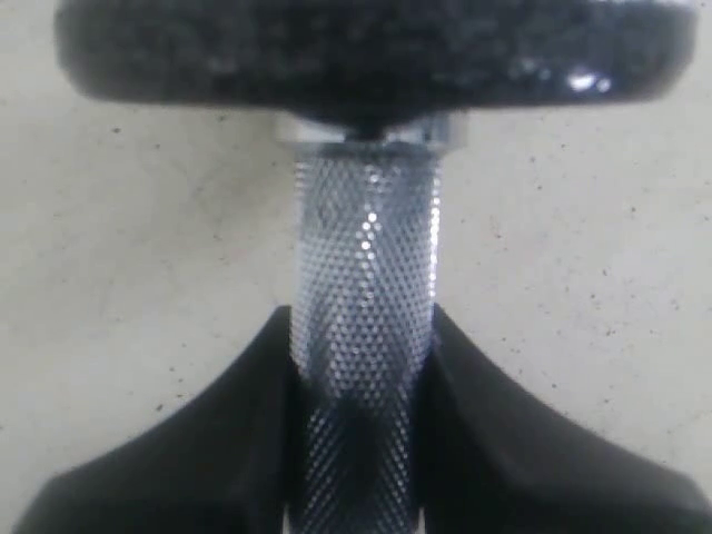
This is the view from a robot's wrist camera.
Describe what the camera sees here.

A shiny metal bar with a textured grip runs down the middle of the view, with a thick, rounded black piece across the top. Two dark gripper fingers reach in from the bottom, one on each side of the bar. Behind them is a pale surface scattered with small dark specks.

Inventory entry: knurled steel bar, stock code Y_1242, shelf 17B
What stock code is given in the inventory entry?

Y_1242

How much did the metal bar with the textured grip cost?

The photo doesn't show what the bar cost, so I can't tell.

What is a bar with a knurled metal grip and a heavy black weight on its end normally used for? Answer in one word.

Exercise

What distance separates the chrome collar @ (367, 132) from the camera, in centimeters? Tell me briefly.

About 8.4cm.

